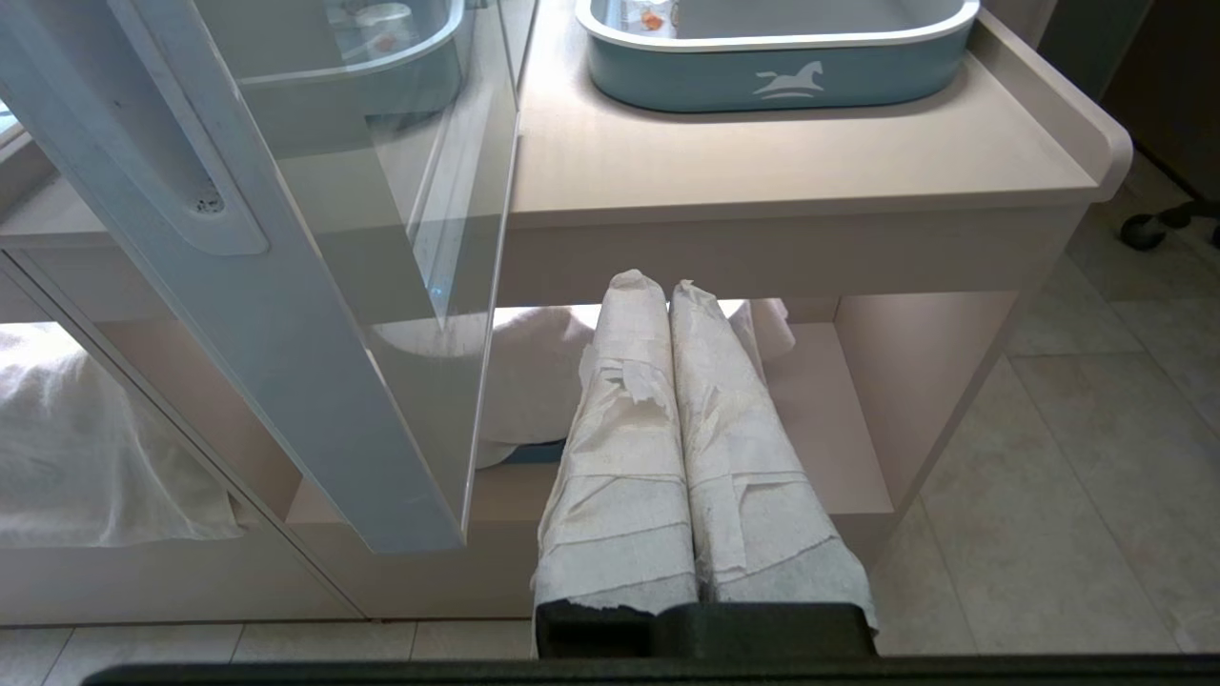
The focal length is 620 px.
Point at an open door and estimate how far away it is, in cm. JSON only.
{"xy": [238, 287], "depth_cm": 15.1}
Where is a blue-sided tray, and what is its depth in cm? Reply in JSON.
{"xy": [772, 57], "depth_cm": 49.1}
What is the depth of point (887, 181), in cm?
44.6
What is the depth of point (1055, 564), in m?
1.137
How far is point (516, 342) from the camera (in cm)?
72.5
